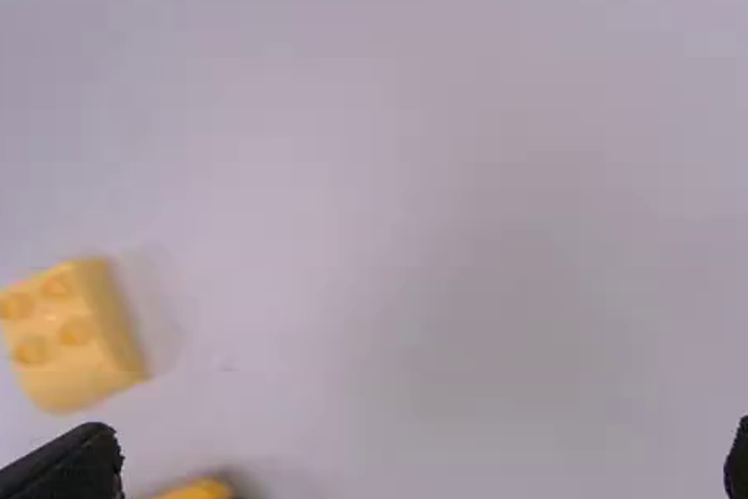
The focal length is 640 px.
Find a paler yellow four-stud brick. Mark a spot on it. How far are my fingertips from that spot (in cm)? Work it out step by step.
Where the fingertips would meet: pixel (429, 457), depth ≈ 9.5 cm
Paler yellow four-stud brick: pixel (74, 354), depth ≈ 21.7 cm
Forward = object depth - fingertip depth = 21.7 - 9.5 = 12.2 cm
Right of the fingertips ≈ -12.0 cm
Down from the fingertips ≈ 1.0 cm
Straight-line distance = sqrt(forward^2 + right^2 + down^2) = sqrt(12.2^2 + (-12.0)^2 + 1.0^2) = 17.1 cm
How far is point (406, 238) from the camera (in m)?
0.24
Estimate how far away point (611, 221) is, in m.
0.24
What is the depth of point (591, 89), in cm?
24.0
